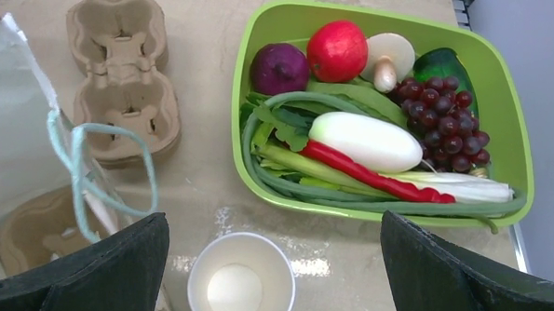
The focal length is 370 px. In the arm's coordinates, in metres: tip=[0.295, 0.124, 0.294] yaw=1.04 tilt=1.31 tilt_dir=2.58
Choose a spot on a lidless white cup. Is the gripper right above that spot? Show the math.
Lidless white cup: at (240, 288)
Where the gripper would land: (242, 297)
Error right in the image ~ -0.002 m
Error up in the image ~ 0.009 m
Image right, in the arm's axes = (cos(yaw), sin(yaw)) = (cos(1.04), sin(1.04)) = (0.506, 0.862)
Image up, in the arm's axes = (-sin(yaw), cos(yaw)) = (-0.862, 0.506)
Move = error right * image right + error up * image up = -0.002 * (0.506, 0.862) + 0.009 * (-0.862, 0.506) = (-0.009, 0.003) m
Target = tip + move = (0.295, 0.124) + (-0.009, 0.003) = (0.286, 0.127) m
Distance to move = sqrt((-0.009)**2 + 0.003**2) = 0.009 m
Lined up (within 0.02 m)? 0.009 < 0.02, so yes
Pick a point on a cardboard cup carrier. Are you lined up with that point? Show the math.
Cardboard cup carrier: at (121, 69)
Where the gripper would land: (242, 297)
Error right in the image ~ -0.144 m
Error up in the image ~ 0.224 m
Image right, in the arm's axes = (cos(yaw), sin(yaw)) = (cos(1.04), sin(1.04)) = (0.506, 0.862)
Image up, in the arm's axes = (-sin(yaw), cos(yaw)) = (-0.862, 0.506)
Move = error right * image right + error up * image up = -0.144 * (0.506, 0.862) + 0.224 * (-0.862, 0.506) = (-0.266, -0.011) m
Target = tip + move = (0.295, 0.124) + (-0.266, -0.011) = (0.029, 0.113) m
Distance to move = sqrt((-0.266)**2 + (-0.011)**2) = 0.266 m
Lined up (within 0.02 m)? 0.266 >= 0.02, so no
